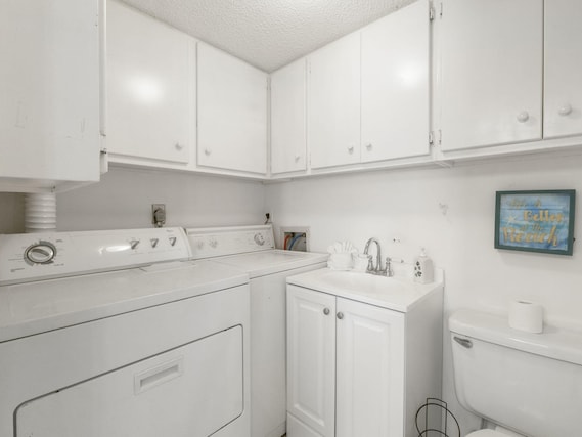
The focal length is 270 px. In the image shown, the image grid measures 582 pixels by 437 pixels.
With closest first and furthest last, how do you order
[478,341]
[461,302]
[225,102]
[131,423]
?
[131,423]
[478,341]
[461,302]
[225,102]

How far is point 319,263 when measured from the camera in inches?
77.1

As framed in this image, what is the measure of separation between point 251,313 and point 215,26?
1651mm

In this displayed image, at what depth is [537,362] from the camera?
1060mm

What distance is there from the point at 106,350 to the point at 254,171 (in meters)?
1.39

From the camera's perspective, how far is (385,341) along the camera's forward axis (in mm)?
1230

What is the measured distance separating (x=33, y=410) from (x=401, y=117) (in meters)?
1.80

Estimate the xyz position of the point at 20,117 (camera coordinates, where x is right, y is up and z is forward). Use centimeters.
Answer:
(-64, 24, 68)

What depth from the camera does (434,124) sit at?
4.28ft

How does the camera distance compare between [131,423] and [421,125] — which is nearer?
[131,423]

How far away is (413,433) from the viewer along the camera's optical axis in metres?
1.26

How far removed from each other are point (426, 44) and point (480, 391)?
164cm

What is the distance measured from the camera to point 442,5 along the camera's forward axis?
49.3 inches

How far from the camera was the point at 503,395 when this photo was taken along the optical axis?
1136 mm

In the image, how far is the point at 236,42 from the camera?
175 centimetres

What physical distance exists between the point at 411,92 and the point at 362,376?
4.69ft

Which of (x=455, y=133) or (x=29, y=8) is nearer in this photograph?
(x=29, y=8)

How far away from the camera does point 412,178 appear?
1.65m

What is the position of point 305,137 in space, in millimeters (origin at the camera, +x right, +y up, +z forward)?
(103, 556, 1874)

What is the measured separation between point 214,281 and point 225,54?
1489mm

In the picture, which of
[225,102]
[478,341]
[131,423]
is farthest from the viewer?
[225,102]

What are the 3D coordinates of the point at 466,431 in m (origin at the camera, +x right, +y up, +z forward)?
(0.95, -1.14, 1.42)
